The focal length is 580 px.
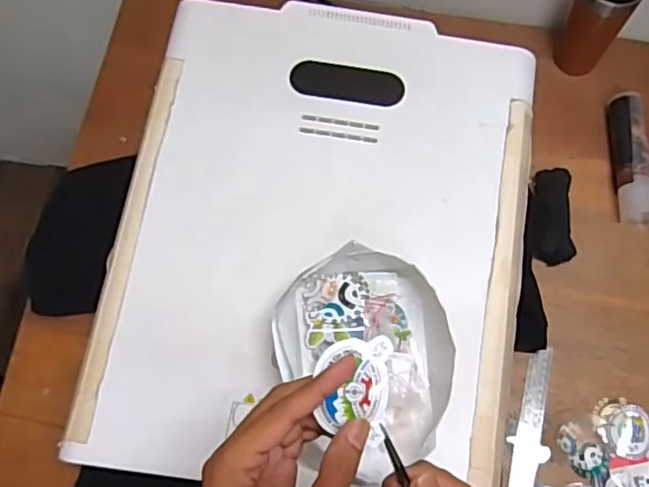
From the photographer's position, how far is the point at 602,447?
641 millimetres

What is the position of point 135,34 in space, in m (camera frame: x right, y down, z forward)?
(-0.269, -0.299, 0.927)

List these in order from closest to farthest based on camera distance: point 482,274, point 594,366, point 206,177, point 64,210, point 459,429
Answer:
point 459,429
point 482,274
point 206,177
point 594,366
point 64,210

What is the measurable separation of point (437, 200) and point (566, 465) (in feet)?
1.165

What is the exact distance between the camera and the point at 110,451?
0.536 meters

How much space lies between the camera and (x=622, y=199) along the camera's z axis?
29.52 inches

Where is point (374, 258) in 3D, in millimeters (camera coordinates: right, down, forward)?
(47, 15, 542)

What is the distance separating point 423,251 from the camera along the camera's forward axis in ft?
1.920

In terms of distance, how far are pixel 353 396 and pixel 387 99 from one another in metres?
0.401

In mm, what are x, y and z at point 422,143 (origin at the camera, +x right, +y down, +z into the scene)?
(105, -104, 623)

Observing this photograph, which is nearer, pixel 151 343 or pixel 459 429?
pixel 459 429

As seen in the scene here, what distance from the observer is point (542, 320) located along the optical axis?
2.297 ft

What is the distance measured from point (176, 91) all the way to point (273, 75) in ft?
0.344

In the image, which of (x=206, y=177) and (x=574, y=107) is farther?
(x=574, y=107)

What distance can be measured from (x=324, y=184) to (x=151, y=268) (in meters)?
0.190

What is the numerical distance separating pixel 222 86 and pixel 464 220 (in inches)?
11.51

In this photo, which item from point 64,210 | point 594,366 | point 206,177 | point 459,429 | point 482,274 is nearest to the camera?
point 459,429

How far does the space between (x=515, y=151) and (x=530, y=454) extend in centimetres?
35.6

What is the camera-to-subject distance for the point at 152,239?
603mm

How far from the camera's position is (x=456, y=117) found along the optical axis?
0.628m

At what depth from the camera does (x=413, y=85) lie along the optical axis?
64.5 centimetres

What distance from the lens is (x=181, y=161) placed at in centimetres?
62.9

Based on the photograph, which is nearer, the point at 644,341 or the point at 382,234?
the point at 382,234
